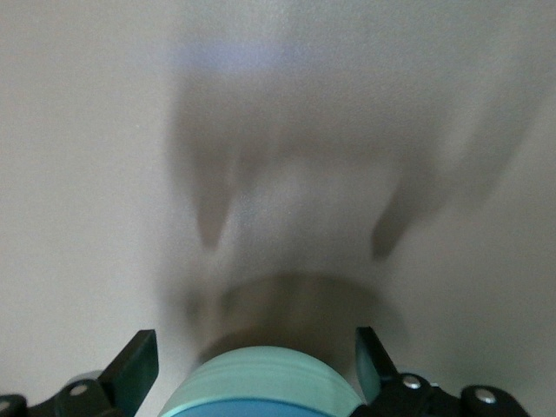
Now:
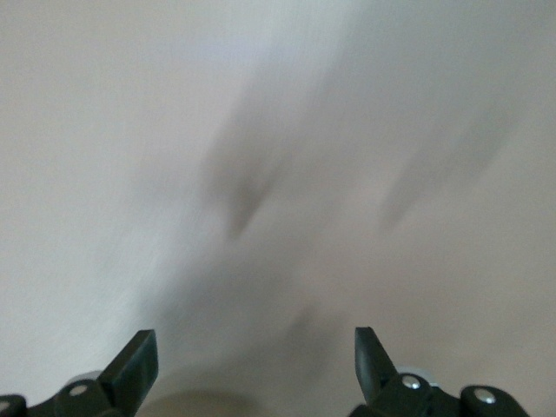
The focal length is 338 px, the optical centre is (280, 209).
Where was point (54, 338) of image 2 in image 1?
[79, 248]
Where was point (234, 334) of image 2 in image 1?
[286, 185]
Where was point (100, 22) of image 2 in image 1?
out of view
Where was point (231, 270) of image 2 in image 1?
[249, 81]
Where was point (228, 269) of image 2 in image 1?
[244, 81]
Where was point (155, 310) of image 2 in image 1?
[172, 178]
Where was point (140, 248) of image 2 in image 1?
[117, 88]
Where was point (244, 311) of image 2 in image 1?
[289, 143]
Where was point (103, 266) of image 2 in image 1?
[87, 133]
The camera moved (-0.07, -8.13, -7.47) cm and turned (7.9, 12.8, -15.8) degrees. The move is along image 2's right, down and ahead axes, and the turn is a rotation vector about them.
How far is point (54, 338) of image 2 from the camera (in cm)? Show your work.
Same point in image 1: (79, 248)
Lens distortion: small
Corrected for the turn = (79, 248) rotated by (-7.9, -12.8, 15.8) degrees = (-56, 227)
Parallax in y = 227 - 338 = -111 px
Pixels from centre = 227 - 209 = 18 px
Depth = (focal length * move down - pixels from centre * move ahead) / parallax = (338 * (-8.13) - 18 * (-7.47)) / (-111) = (-2747.94 - (-134.46)) / (-111) = -2613.48 / (-111) = 23.5 cm
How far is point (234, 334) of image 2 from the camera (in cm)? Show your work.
Same point in image 1: (286, 185)
Lens distortion: small
Corrected for the turn = (286, 185) rotated by (-7.9, -12.8, 15.8) degrees = (210, 223)
Parallax in y = 223 - 334 = -111 px
Pixels from centre = 223 - 209 = 14 px
Depth = (focal length * move down - pixels from centre * move ahead) / parallax = (338 * (-8.13) - 14 * (-7.47)) / (-111) = (-2747.94 - (-104.58)) / (-111) = -2643.36 / (-111) = 23.8 cm
